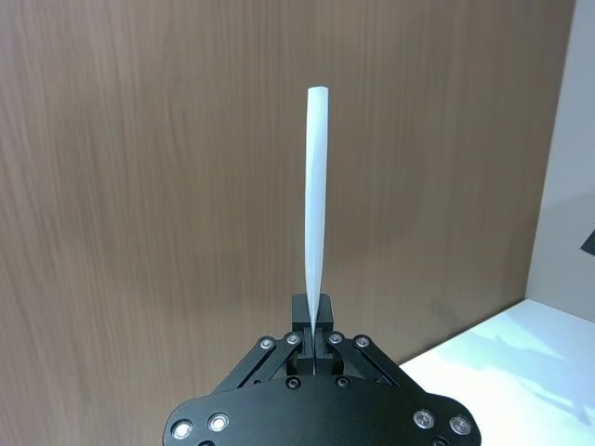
In camera coordinates, the spot at pixel (516, 165) has a depth of 61.8 cm.
In camera coordinates, the spot at pixel (534, 391) has a depth of 50.1 cm.
In camera coordinates, the spot at pixel (249, 428) has a depth of 9.7 cm.
In camera coordinates, the spot at pixel (228, 427) has a depth of 9.8 cm.
In camera coordinates, the spot at pixel (48, 190) has a depth of 25.7 cm.
In camera coordinates, the spot at pixel (35, 235) has a depth of 25.9 cm.
As far as I can tell, the spot at pixel (112, 407) is 31.9 cm from the camera.
